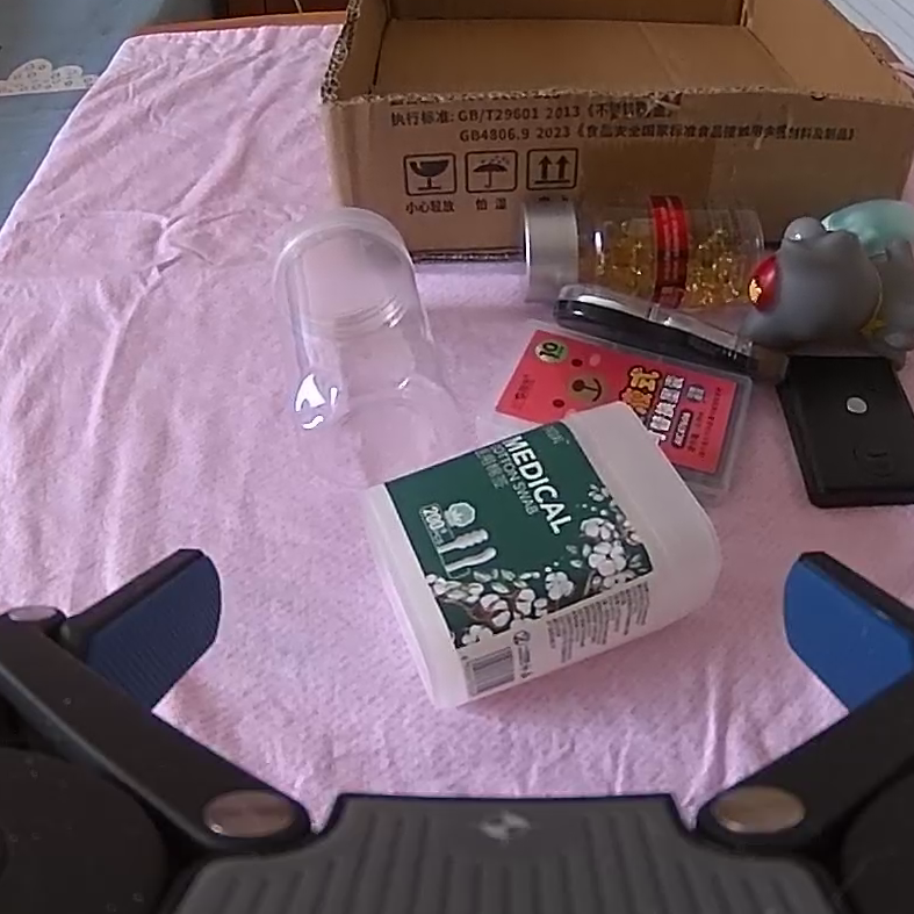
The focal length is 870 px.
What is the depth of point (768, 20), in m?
0.50
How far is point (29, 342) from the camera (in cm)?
32.3
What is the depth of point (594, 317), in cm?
30.0
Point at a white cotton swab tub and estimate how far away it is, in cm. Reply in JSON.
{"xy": [544, 562], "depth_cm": 21.2}
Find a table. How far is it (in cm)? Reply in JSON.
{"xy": [73, 388], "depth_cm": 30.5}
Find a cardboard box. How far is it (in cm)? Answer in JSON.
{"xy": [619, 132], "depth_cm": 32.5}
